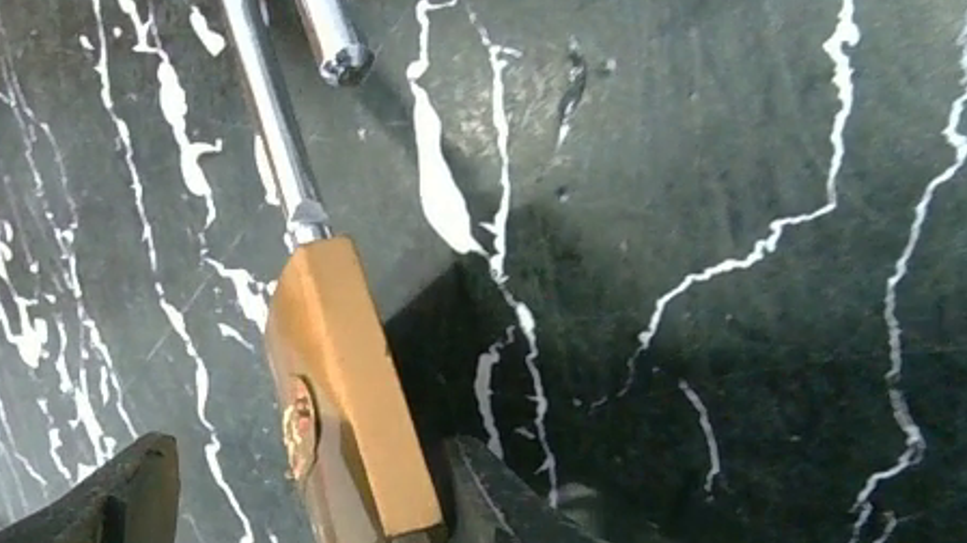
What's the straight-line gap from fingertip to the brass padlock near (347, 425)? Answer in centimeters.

2.8

